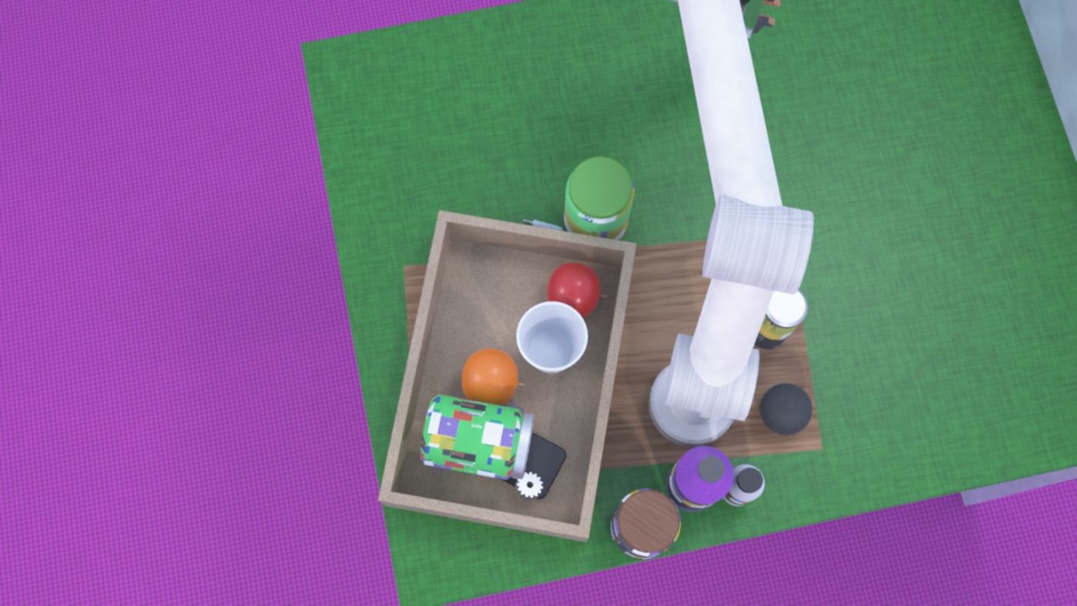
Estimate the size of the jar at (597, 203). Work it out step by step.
Physical span ≈ 10.3 cm
Edge pixels: (592, 236), (605, 157)
Span in pixels = √((605 - 592)² + (236 - 157)²) = 80 px
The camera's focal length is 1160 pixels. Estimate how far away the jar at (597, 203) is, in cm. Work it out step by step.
Depth = focal length × physical span / span in pixels = 1160 × 10.3 / 80 = 149.3 cm
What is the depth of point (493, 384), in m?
1.445
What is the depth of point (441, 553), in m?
1.475
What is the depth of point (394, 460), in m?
1.430
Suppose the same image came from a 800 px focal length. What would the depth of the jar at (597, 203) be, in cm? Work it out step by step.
Depth = focal length × physical span / span in pixels = 800 × 10.3 / 80 = 103.0 cm
